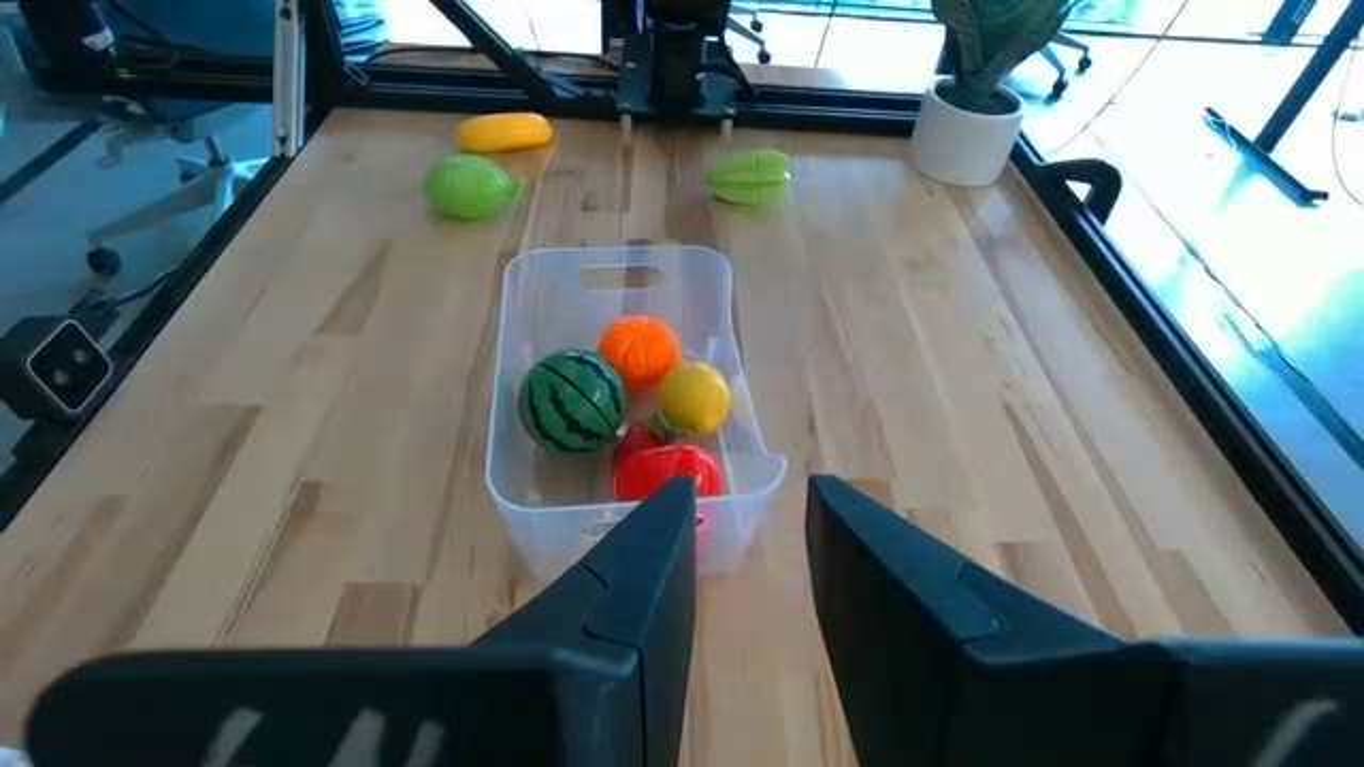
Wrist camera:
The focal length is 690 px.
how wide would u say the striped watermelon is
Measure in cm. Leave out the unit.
6.0
